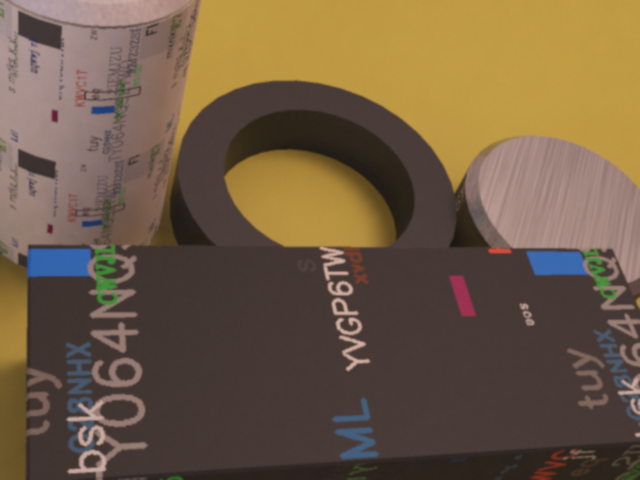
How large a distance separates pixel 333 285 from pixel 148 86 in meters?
0.08

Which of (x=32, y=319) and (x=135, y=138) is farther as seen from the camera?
(x=135, y=138)

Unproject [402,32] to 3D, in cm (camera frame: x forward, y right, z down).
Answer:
(47.0, 4.2, -10.5)

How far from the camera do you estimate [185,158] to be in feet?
1.14

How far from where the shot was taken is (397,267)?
0.946 ft

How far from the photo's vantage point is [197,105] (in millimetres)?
401

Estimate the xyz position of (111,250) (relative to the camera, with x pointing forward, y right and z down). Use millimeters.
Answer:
(266, -60, 3)

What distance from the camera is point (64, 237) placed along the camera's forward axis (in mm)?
308

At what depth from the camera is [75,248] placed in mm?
263

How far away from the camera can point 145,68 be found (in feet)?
0.86

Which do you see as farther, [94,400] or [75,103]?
[75,103]

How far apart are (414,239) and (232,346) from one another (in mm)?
117

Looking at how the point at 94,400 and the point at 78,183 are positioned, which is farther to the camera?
the point at 78,183

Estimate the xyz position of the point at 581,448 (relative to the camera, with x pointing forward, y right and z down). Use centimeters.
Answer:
(26.5, 7.5, 5.9)

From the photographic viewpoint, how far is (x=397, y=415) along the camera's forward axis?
0.839 feet

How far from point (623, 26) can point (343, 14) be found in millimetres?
170

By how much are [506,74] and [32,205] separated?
10.40 inches

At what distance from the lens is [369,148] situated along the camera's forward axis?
388mm

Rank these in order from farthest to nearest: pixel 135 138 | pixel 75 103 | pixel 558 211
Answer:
1. pixel 558 211
2. pixel 135 138
3. pixel 75 103

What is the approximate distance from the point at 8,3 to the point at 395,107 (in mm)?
225

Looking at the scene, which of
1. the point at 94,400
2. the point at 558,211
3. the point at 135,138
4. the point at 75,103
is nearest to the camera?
the point at 94,400

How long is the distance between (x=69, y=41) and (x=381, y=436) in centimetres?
13.4

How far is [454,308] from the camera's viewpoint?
0.28 m
